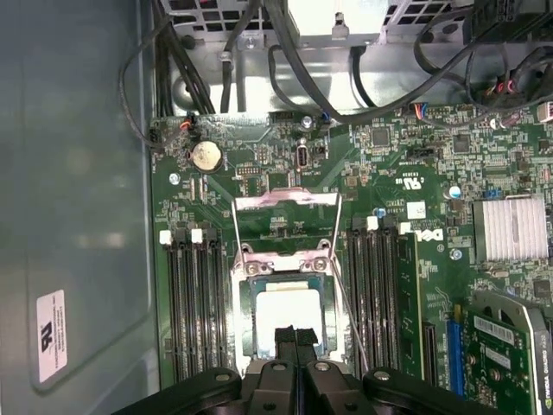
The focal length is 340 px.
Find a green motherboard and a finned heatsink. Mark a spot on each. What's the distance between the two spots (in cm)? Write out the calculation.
Green motherboard: pixel (384, 198), depth: about 24.3 cm
Finned heatsink: pixel (510, 225), depth: about 23.5 cm
Gap across the image: about 8.7 cm
Depth gap = 24.3 - 23.5 = 0.8 cm
Distance = sqrt(gap across the image^2 + depth gap^2) = sqrt(8.7^2 + 0.8^2) = 8.7 cm
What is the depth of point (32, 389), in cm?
11.7
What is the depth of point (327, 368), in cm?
11.3
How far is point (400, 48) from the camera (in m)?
0.26
